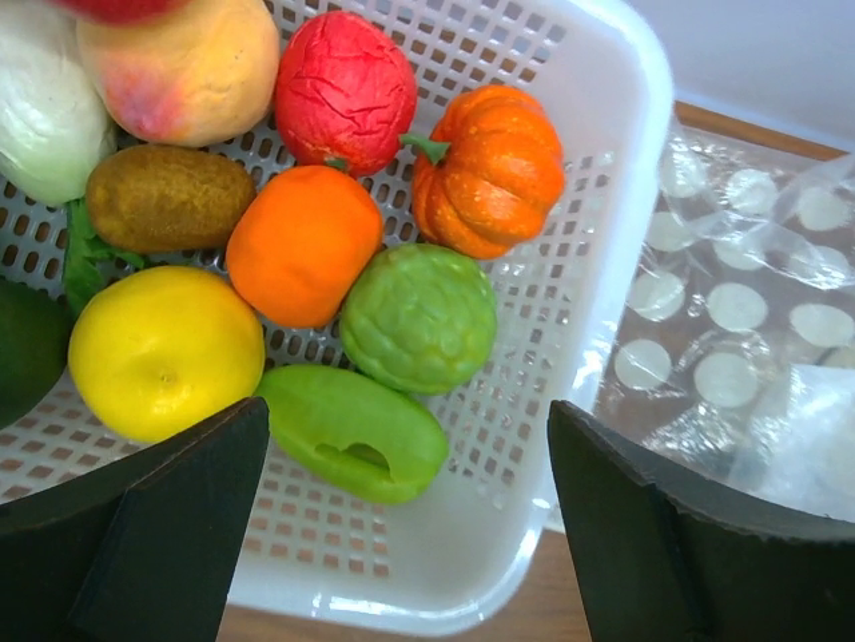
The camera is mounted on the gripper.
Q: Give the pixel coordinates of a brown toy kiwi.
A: [167, 197]
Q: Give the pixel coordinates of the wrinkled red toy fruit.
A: [345, 91]
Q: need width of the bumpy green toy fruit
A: 7.0 centimeters
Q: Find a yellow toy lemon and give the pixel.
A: [164, 351]
